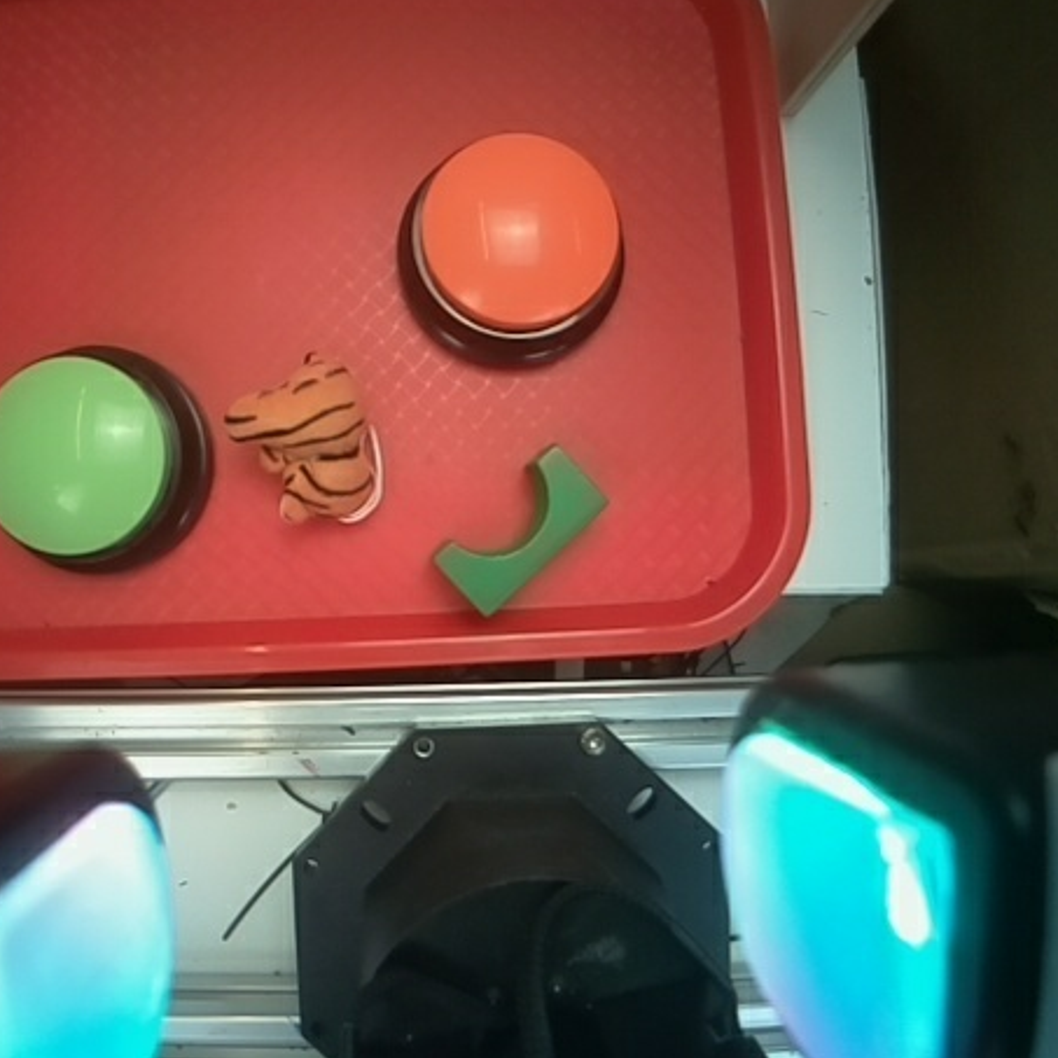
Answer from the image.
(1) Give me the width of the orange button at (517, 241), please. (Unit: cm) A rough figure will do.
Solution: roughly 7cm
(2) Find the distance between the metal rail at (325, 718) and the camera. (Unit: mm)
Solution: It's about 293mm away.
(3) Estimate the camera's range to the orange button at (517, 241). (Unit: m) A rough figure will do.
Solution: 0.27m, roughly.
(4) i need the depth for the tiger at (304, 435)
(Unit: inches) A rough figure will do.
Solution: 10in from the camera.
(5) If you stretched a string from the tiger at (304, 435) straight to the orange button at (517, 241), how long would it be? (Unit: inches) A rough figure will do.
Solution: Looks like 4in.
